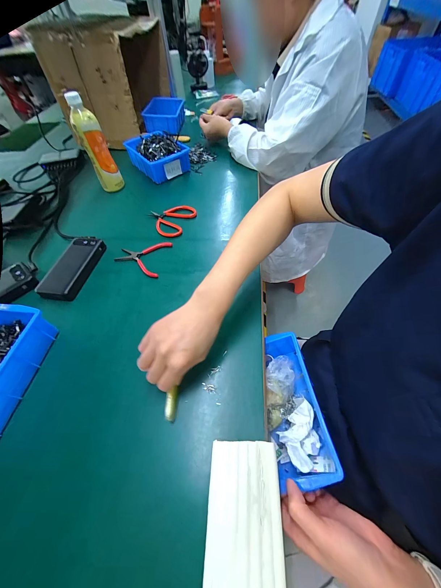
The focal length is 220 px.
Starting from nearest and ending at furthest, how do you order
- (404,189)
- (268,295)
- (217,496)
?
(404,189), (217,496), (268,295)

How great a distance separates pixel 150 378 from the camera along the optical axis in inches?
11.54

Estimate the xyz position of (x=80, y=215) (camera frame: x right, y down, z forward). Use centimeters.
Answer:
(-37.4, -21.0, 59.8)

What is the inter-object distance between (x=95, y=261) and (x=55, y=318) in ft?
0.46

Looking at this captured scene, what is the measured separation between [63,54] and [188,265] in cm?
76.5

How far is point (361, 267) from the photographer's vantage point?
1.23 metres

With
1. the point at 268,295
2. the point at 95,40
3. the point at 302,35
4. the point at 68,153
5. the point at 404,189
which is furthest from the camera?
the point at 268,295

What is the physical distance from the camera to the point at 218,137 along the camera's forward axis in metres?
0.81

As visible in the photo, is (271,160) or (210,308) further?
(271,160)

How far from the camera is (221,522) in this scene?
0.24 m

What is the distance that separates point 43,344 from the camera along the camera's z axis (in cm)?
37.0

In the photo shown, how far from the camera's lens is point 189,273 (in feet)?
1.52

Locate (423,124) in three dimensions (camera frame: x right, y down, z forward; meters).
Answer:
(0.175, -0.146, 0.193)

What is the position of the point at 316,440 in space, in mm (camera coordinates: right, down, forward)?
(135, 206, 315)

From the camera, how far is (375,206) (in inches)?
9.20

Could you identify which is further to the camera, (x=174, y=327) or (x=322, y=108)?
(x=322, y=108)

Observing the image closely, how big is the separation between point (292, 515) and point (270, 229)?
0.35 m

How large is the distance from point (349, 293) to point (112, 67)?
1378 mm

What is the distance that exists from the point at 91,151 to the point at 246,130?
44.8 cm

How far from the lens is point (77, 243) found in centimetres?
50.8

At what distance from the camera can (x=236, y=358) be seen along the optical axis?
1.154ft

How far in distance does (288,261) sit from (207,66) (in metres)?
1.25
